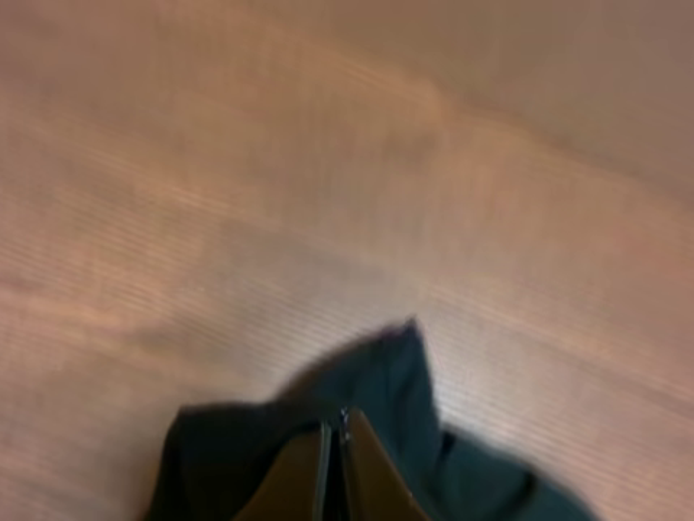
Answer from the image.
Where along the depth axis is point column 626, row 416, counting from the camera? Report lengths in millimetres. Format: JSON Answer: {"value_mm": 293}
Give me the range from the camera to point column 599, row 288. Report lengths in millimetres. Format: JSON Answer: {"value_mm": 325}
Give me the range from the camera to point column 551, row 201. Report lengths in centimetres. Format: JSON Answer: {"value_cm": 34.5}
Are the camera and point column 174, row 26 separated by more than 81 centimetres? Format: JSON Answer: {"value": false}
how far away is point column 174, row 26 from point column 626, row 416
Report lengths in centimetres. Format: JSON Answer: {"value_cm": 40.3}
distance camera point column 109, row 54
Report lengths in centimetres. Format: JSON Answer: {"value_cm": 31.6}
